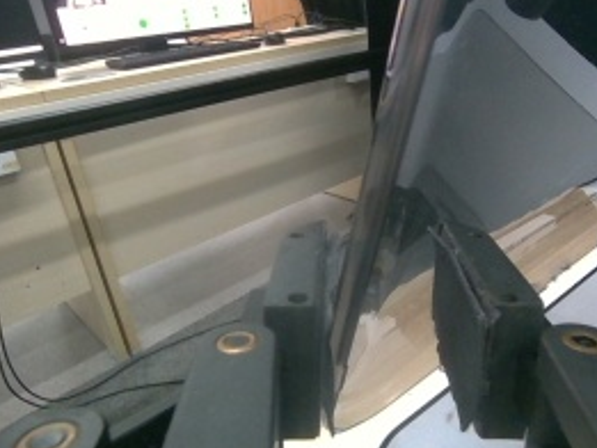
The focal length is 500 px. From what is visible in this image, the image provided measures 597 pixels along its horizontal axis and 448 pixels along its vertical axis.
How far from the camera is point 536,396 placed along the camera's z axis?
2.73 inches

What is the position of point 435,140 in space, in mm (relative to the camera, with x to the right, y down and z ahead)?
(27, -16, 96)

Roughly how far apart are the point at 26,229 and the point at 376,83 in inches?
34.65

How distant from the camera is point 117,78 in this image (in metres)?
1.17

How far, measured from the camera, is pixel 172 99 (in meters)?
0.90

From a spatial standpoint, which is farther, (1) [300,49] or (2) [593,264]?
(1) [300,49]

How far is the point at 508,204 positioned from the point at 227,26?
1.63m

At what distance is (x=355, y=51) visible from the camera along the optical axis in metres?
1.17

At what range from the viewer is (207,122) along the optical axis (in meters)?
1.36

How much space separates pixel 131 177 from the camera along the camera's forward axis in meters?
1.28

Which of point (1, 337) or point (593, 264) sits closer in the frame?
point (593, 264)

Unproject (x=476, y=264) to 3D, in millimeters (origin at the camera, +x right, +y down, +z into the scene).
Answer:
(31, 7, 83)

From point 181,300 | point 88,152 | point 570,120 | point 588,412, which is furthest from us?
point 181,300

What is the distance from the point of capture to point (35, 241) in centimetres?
116.7

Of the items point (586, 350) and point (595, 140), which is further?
point (595, 140)

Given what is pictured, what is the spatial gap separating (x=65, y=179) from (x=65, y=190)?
0.088ft

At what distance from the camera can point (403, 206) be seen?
97 mm

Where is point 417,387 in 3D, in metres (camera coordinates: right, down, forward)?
(0.032, 0.043, 0.129)

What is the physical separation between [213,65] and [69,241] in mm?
550

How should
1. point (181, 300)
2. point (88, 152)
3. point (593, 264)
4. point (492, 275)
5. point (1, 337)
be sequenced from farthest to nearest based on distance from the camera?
point (181, 300) > point (1, 337) > point (88, 152) > point (593, 264) > point (492, 275)

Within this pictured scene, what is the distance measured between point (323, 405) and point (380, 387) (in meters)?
0.04

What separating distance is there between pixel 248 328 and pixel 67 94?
1191 mm

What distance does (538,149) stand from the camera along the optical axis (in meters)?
0.13
